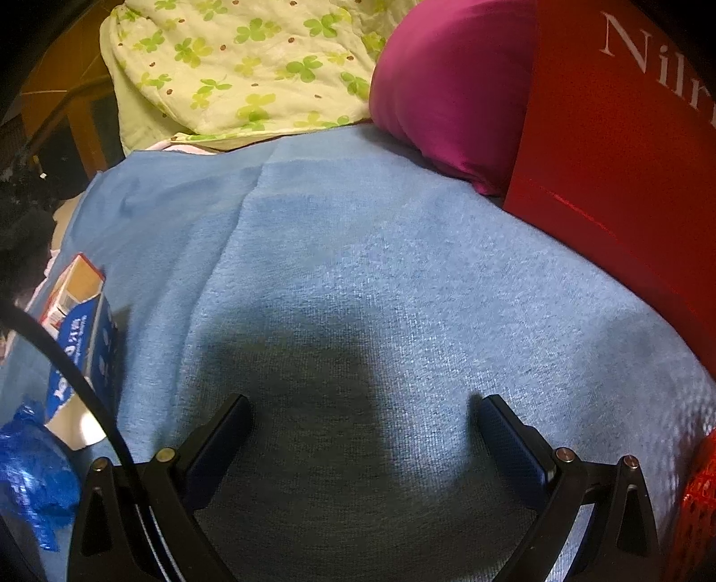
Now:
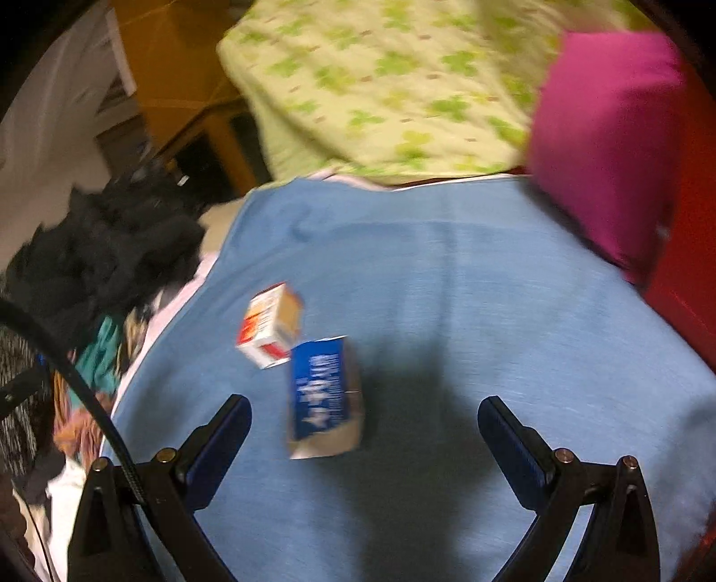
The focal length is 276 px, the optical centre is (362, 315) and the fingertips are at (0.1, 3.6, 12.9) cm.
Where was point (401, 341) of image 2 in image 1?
[170, 289]
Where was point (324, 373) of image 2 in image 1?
[75, 335]
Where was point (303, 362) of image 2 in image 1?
[66, 328]
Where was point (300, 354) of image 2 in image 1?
[68, 322]
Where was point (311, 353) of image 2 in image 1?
[73, 316]
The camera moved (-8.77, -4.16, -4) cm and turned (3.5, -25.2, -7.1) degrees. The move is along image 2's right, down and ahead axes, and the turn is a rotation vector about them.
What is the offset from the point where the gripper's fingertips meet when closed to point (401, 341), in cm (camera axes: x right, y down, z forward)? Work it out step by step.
In image 1: (170, 289)
Lens distortion: too large to triangulate
Depth: about 24.7 cm
Right of the camera = (x - centre x) * depth / focal length = (401 - 362) * 24.7 / 276 = 3.5 cm
Down from the camera = (y - centre y) * depth / focal length = (341 - 315) * 24.7 / 276 = 2.3 cm
From the fingertips = (right, down, depth) - fingertips = (3.5, 2.3, 24.7) - (0.1, 3.6, 12.9) = (3.4, -1.3, 11.8) cm
Would the fingertips close on that exact spot? no
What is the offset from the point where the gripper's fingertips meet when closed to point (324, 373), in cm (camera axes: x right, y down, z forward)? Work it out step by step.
In image 1: (75, 335)
Lens distortion: too large to triangulate
Depth: about 20.1 cm
Right of the camera = (x - centre x) * depth / focal length = (324 - 362) * 20.1 / 276 = -2.8 cm
Down from the camera = (y - centre y) * depth / focal length = (373 - 315) * 20.1 / 276 = 4.2 cm
From the fingertips = (right, down, depth) - fingertips = (-2.8, 4.2, 20.1) - (0.1, 3.6, 12.9) = (-2.9, 0.6, 7.2) cm
Would the fingertips close on that exact spot? no
